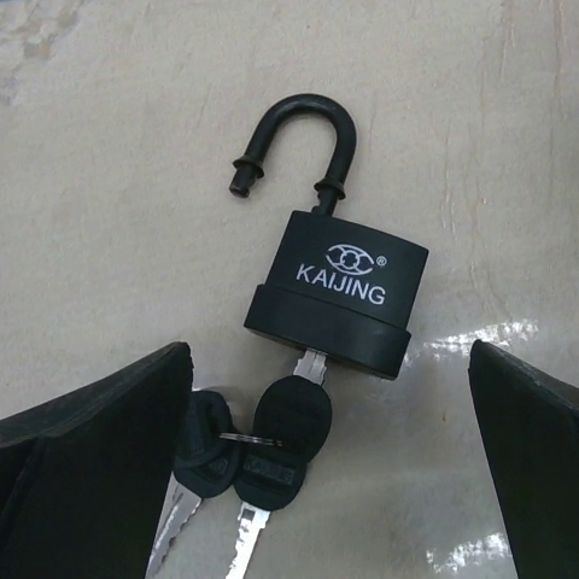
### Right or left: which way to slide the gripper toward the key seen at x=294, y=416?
Left, that's it.

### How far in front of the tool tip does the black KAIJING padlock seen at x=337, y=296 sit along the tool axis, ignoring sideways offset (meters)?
Roughly 0.021 m.

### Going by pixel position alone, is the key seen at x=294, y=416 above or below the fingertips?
In the 2D image, the key seen at x=294, y=416 is below the fingertips.

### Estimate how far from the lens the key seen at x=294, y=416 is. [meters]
Depth: 0.164 m.

